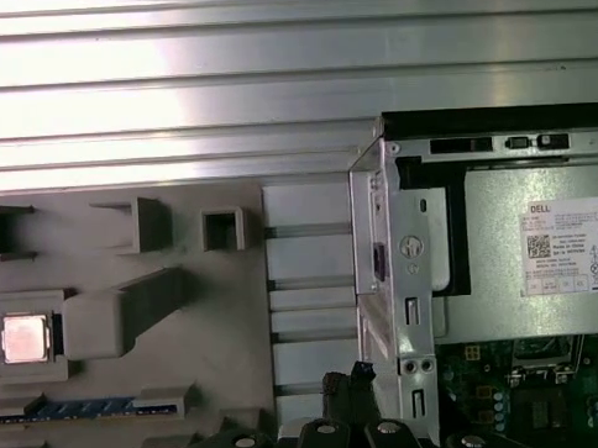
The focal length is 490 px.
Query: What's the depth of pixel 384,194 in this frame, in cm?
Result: It's 20.4 centimeters away.
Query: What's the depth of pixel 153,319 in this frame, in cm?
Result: It's 30.3 centimeters away.
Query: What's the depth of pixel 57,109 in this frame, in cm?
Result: It's 37.9 centimeters away.
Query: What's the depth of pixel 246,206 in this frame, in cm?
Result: It's 37.0 centimeters away.
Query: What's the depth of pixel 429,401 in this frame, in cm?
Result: It's 20.2 centimeters away.
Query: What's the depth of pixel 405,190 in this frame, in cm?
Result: It's 20.2 centimeters away.
